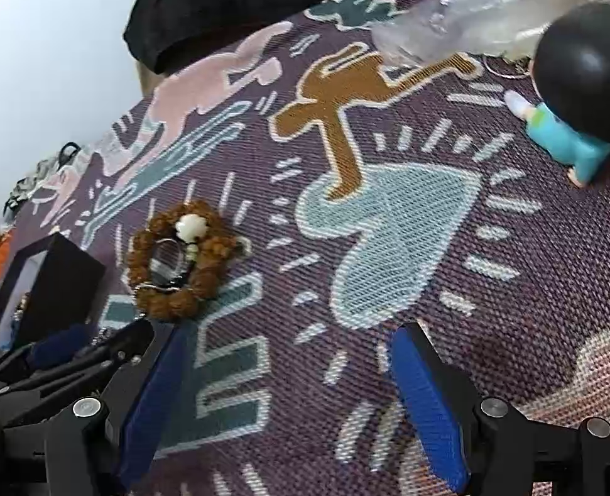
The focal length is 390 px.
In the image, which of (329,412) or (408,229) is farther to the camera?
(408,229)

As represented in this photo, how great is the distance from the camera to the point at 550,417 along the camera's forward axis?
0.390ft

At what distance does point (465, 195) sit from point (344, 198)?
7.4cm

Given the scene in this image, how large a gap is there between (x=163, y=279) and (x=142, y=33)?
0.517 meters

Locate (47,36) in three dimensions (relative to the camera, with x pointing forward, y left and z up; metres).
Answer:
(1.274, 1.165, 0.955)

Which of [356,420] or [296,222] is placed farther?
[296,222]

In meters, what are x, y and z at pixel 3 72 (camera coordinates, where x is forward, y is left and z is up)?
(1.320, 1.473, 0.847)

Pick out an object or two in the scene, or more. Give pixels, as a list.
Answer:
- brown bracelet (185, 261)

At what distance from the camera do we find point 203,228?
9.54 inches

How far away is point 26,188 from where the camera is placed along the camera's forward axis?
163.8cm

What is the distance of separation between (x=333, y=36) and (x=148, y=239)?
27.6 cm

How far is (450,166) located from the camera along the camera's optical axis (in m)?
0.209

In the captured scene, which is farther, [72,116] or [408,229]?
[72,116]

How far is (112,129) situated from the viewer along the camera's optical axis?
1.587 feet

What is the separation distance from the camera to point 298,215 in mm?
246

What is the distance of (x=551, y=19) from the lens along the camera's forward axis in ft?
0.485

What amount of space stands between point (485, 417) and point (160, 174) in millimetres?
370

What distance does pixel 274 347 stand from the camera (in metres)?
0.200
